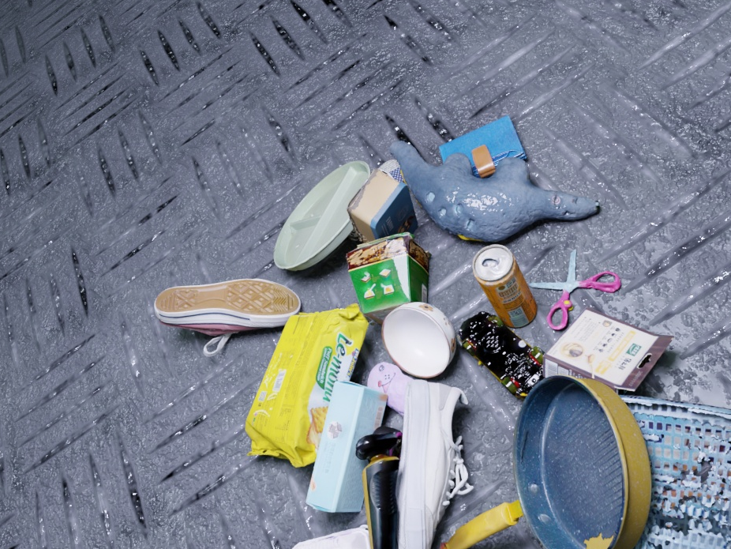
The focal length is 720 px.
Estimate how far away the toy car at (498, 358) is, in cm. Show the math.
Opposite edges: (468, 318), (537, 382)
True span ≈ 13.1 cm
Span in the image = sqrt((537 - 468)^2 + (382 - 318)^2) = 94 px
Distance = focal length * true span / span in the image = 720 * 13.1 / 94 = 100.3 cm
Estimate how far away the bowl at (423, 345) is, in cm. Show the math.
Opposite edges: (419, 301), (419, 378)
True span ≈ 11.2 cm
Span in the image = 378 - 301 = 77 px
Distance = focal length * true span / span in the image = 720 * 11.2 / 77 = 104.7 cm
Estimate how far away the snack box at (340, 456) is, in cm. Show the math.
Opposite edges: (362, 385), (332, 513)
True span ≈ 18.2 cm
Span in the image = sqrt((362 - 332)^2 + (513 - 385)^2) = 131 px
Distance = focal length * true span / span in the image = 720 * 18.2 / 131 = 100.0 cm
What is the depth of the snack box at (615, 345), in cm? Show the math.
Opposite edges: (544, 373), (671, 337)
True span ≈ 17.0 cm
Span in the image = sqrt((671 - 544)^2 + (373 - 337)^2) = 132 px
Distance = focal length * true span / span in the image = 720 * 17.0 / 132 = 92.7 cm
